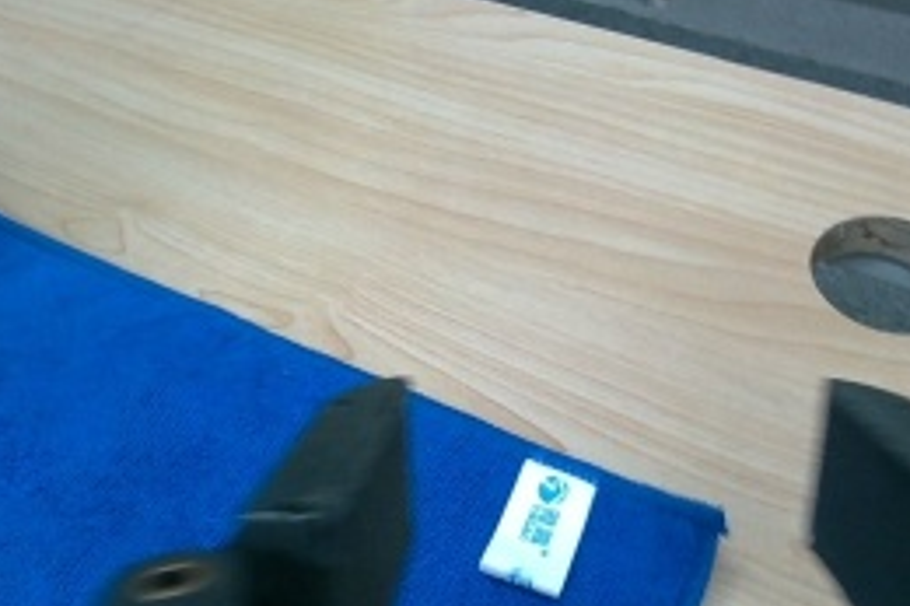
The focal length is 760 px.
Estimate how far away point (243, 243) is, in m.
0.259
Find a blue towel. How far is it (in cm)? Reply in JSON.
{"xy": [57, 415], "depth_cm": 22.2}
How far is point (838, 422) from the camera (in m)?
0.094
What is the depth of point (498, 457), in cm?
20.6
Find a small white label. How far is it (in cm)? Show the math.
Position in the image: (547, 513)
Edges: (519, 582), (560, 474)
Apparent size = sqrt((560 - 519)^2 + (582 - 474)^2) = 116 px
True size ≈ 3.0 cm
Depth = focal length * true size / apparent size = 760 * 3.0 / 116 = 19.7 cm
